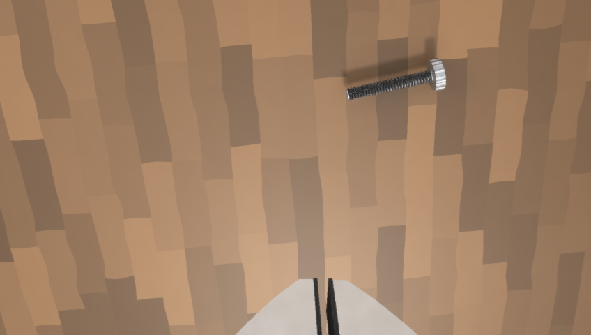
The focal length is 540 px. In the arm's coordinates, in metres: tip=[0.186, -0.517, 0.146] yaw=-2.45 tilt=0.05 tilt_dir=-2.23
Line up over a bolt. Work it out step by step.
Bolt: pixel (403, 82)
Spot straight below the gripper: (291, 130)
Gap right in the picture ≈ 0.050 m
Gap up in the picture ≈ 0.026 m
Picture right, in the arm's axes = (cos(yaw), sin(yaw)) = (cos(-2.45), sin(-2.45)) = (-0.770, -0.638)
Picture up, in the arm's axes = (-sin(yaw), cos(yaw)) = (0.638, -0.770)
Move = gap right · picture right + gap up · picture up = 0.050 · (-0.770, -0.638) + 0.026 · (0.638, -0.770) = (-0.022, -0.052) m
Target = tip + move = (0.186, -0.517) + (-0.022, -0.052) = (0.164, -0.569) m
Length of the move = √((-0.022)² + (-0.052)²) = 0.056 m
Lined up before moving (within 0.02 m)? 0.056 ≥ 0.02, so no
